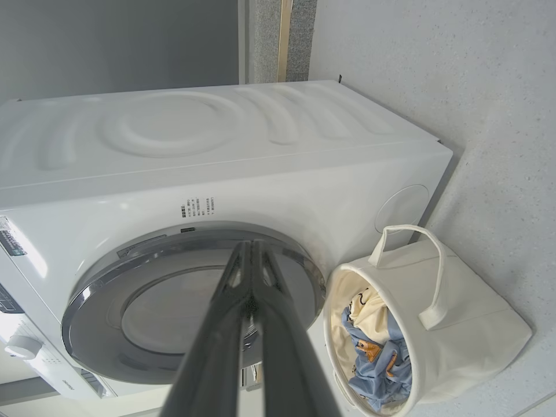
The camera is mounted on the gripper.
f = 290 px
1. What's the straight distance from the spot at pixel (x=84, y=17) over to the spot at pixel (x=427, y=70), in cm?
~118.8 cm
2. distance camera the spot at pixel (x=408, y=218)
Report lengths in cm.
Its depth is about 60.7 cm.
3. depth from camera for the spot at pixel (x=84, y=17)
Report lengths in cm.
Roughly 103.3 cm.
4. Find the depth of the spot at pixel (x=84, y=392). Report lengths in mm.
Roughly 592 mm.
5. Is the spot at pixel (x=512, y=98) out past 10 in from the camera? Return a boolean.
True
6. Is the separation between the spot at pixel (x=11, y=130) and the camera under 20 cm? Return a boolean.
False
